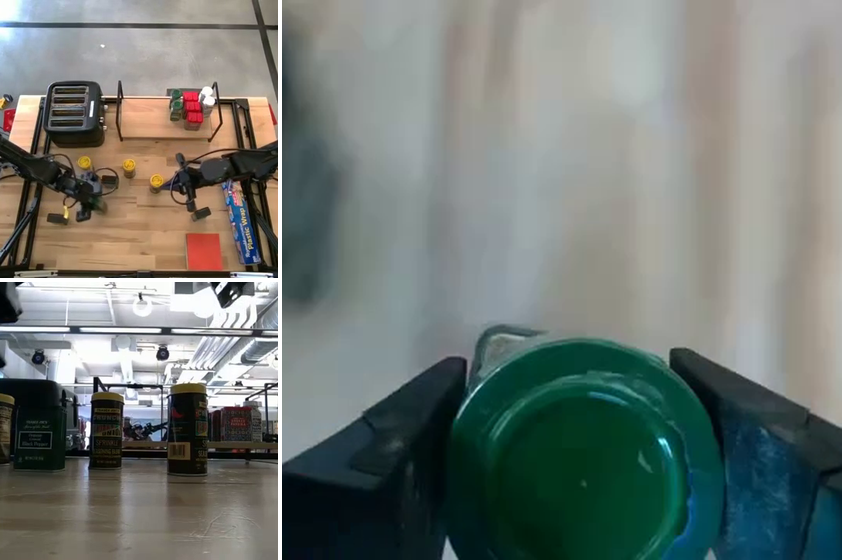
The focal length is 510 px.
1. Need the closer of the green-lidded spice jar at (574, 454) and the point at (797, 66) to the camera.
The green-lidded spice jar at (574, 454) is in front.
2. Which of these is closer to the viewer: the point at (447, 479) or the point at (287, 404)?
Going with the point at (447, 479).
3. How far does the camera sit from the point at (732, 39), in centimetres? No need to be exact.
About 23 cm.
